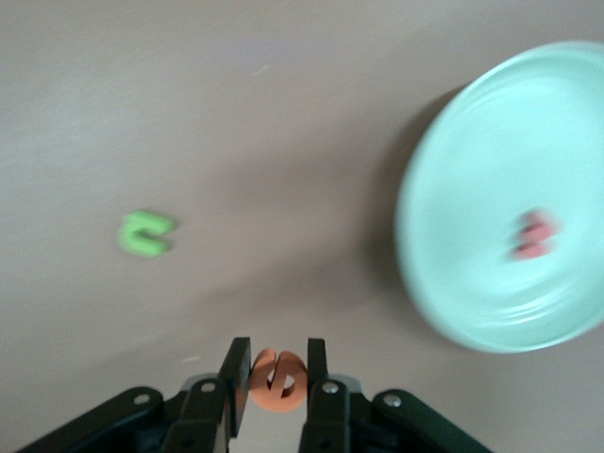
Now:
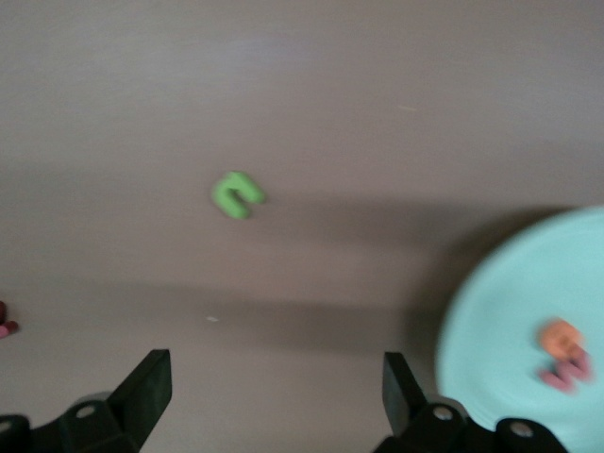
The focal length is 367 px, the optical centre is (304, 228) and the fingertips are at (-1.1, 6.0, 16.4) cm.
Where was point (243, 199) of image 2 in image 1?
[154, 234]
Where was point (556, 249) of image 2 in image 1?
[466, 134]
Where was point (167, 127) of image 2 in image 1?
[42, 204]
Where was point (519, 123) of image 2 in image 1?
[375, 31]
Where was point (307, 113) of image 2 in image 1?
[171, 123]
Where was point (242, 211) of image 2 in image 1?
[159, 246]
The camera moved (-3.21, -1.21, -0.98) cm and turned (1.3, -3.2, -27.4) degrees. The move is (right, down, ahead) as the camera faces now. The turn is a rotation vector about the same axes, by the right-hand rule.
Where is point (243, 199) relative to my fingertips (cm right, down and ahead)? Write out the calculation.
In image 1: (154, 234)
Lens distortion: small
Corrected for the turn = (154, 234) rotated by (-1.3, 3.2, 27.4) degrees = (189, 178)
Disparity in x = 189 − 243 = -54 px
Pixels from centre = 189 − 304 = -115 px
Depth = (focal length × move right − pixels from centre × move ahead) ÷ disparity = (367 × (-3.21) − (-115) × (-0.98)) ÷ (-54) = (-1178.07 − 112.7) ÷ (-54) = -1290.77 ÷ (-54) = 23.9 cm
Right of the camera = (x − centre x) × depth ÷ focal length = (243 − 304) × 23.9 ÷ 367 = -4.0 cm
Down from the camera = (y − centre y) × depth ÷ focal length = (199 − 228) × 23.9 ÷ 367 = -1.9 cm
From the fingertips = (right, down, depth) − fingertips = (-4.0, -1.9, 23.9) − (-1.1, 6.0, 16.4) = (-2.9, -7.9, 7.5) cm
Between the fingers? no
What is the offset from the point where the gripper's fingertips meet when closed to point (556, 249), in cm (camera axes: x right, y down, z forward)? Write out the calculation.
In image 1: (466, 134)
Lens distortion: small
Corrected for the turn = (466, 134) rotated by (-1.3, 3.2, 27.4) degrees = (514, 232)
Disparity in x = 514 − 556 = -42 px
Pixels from centre = 514 − 304 = 210 px
Depth = (focal length × move right − pixels from centre × move ahead) ÷ disparity = (367 × (-3.21) − 210 × (-0.98)) ÷ (-42) = (-1178.07 − (-205.8)) ÷ (-42) = -972.27 ÷ (-42) = 23.1 cm
Right of the camera ≈ 16.1 cm
Down from the camera ≈ 1.4 cm
From the fingertips = (right, down, depth) − fingertips = (16.1, 1.4, 23.1) − (-1.1, 6.0, 16.4) = (17.2, -4.6, 6.7) cm
Between the fingers? no
